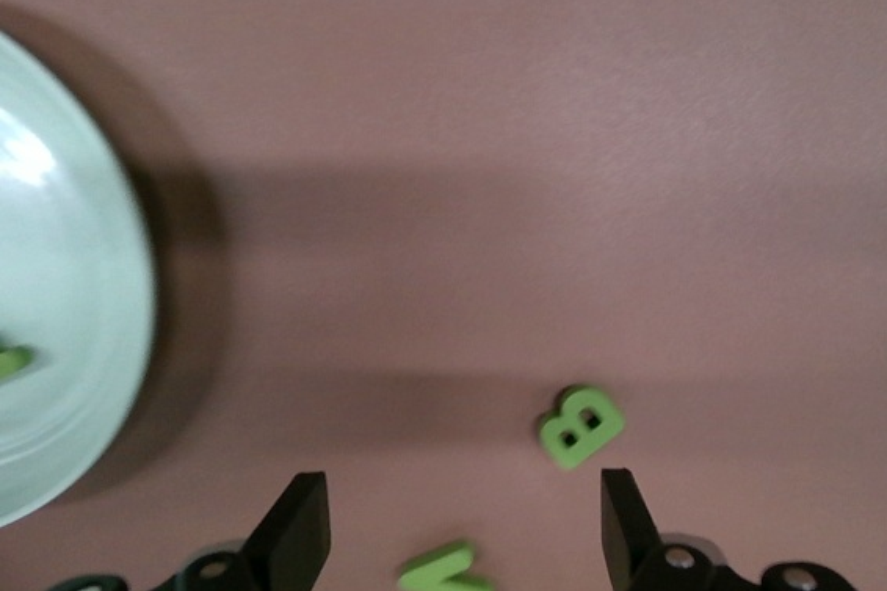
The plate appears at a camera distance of 228 mm.
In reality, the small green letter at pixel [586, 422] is 32 mm wide.
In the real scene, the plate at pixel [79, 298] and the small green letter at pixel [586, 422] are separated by 201 mm, point to point.
